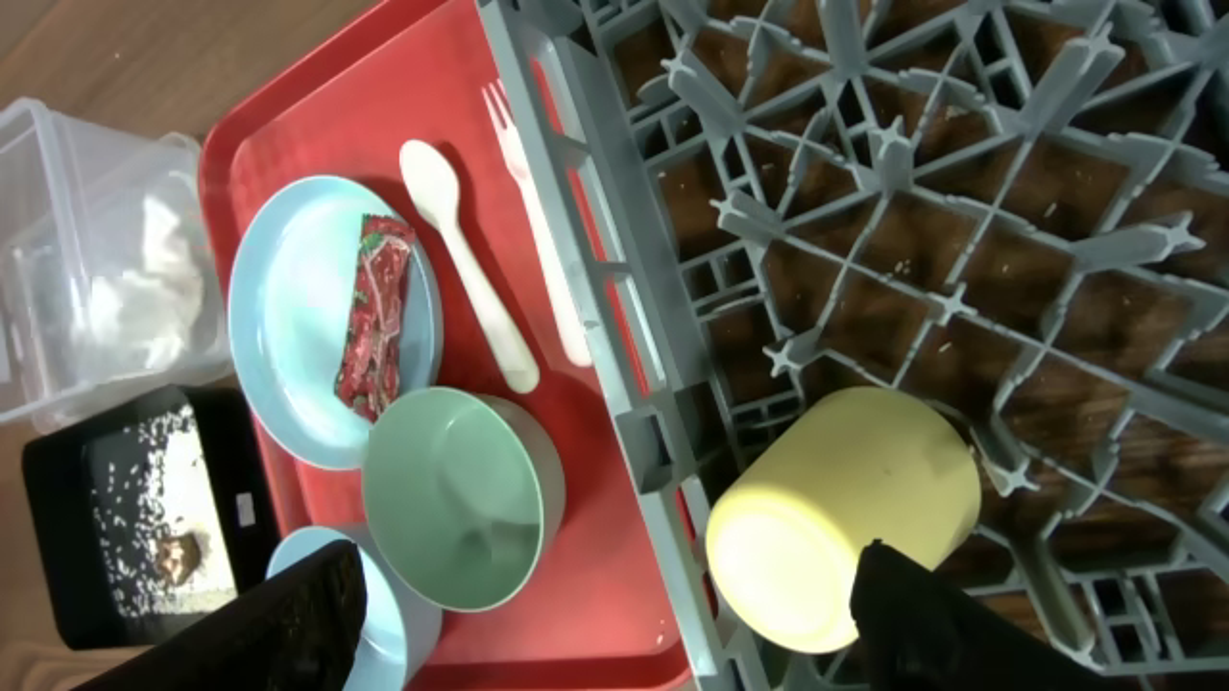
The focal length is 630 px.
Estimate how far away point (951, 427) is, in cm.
23.0
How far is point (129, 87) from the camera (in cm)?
50.4
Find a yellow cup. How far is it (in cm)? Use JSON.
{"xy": [843, 519], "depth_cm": 18.6}
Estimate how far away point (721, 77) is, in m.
0.29
